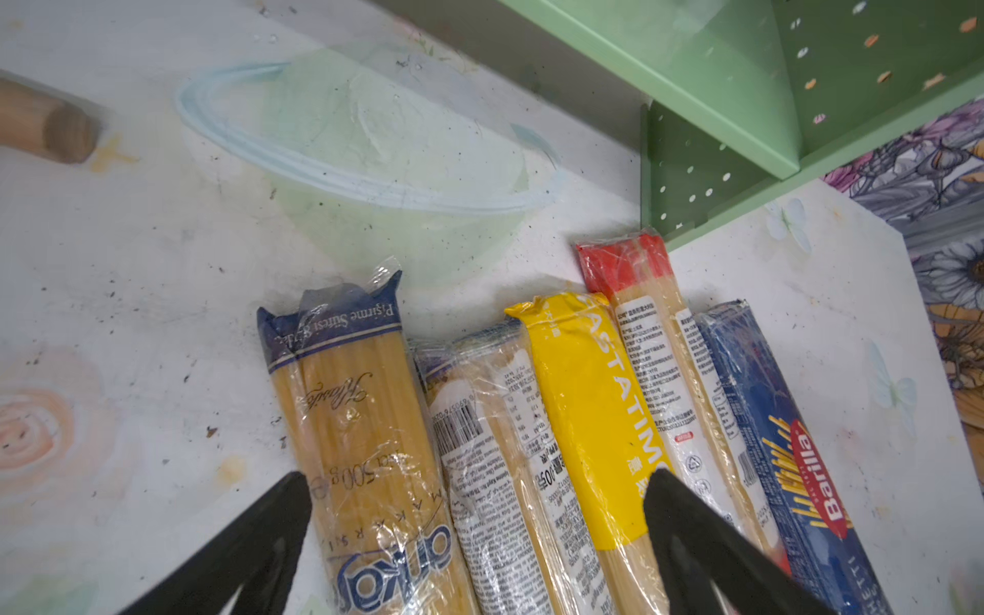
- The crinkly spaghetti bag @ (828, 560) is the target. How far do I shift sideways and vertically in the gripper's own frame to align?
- 25.8 cm to the right, 18.9 cm down
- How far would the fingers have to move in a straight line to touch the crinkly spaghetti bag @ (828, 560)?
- 33.0 cm
